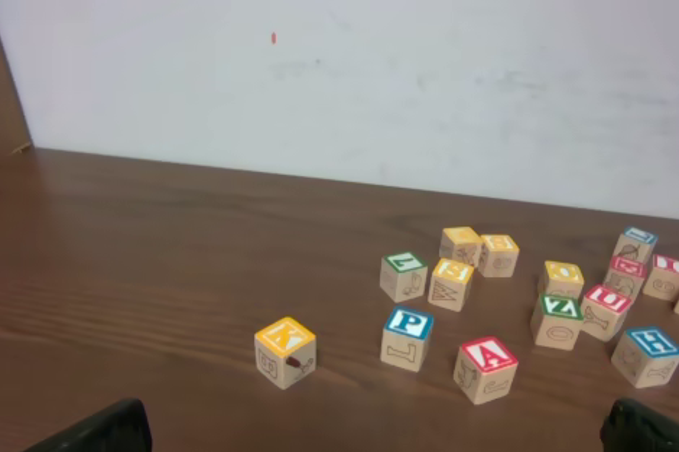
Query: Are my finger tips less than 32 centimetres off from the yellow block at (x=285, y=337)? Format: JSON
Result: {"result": true}
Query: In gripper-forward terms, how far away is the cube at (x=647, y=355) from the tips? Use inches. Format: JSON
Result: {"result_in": 7.5}
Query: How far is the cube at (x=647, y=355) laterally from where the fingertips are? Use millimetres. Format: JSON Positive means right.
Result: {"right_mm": 190}
